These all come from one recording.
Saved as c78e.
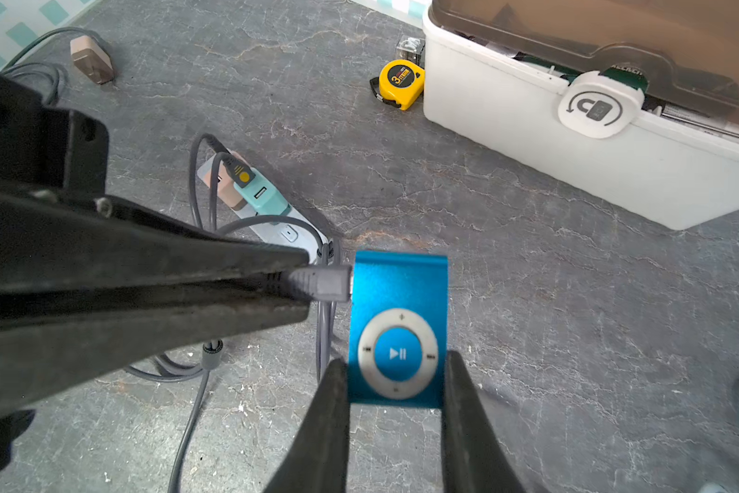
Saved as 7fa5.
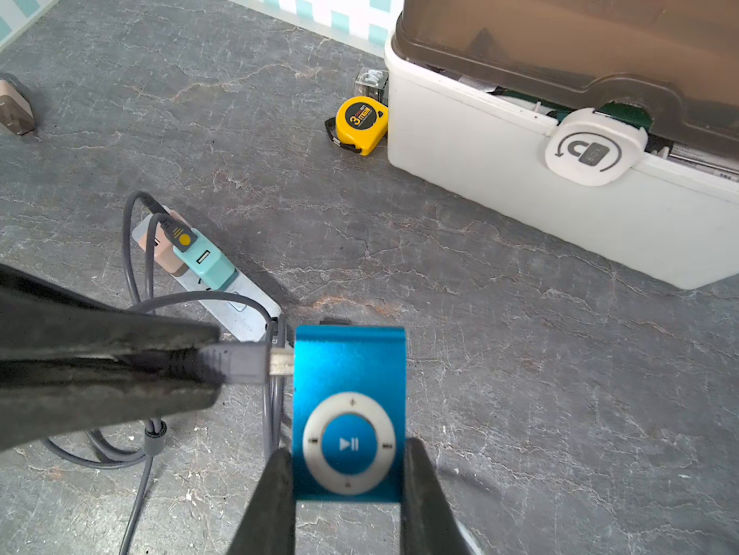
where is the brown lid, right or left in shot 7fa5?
right

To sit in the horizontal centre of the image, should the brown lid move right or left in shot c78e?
left

